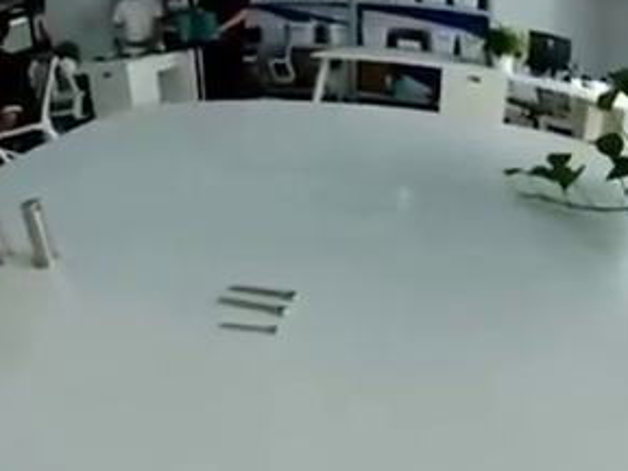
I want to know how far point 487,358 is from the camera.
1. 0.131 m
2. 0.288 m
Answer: 2.
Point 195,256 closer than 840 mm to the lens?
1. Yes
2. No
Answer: 1.
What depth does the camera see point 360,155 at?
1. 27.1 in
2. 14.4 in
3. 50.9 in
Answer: 1.
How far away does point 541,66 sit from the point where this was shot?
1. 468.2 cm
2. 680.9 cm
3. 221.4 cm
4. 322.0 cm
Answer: 4.
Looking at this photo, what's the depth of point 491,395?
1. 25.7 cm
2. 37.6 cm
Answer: 1.
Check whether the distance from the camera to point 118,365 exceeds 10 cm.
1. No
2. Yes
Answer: 2.
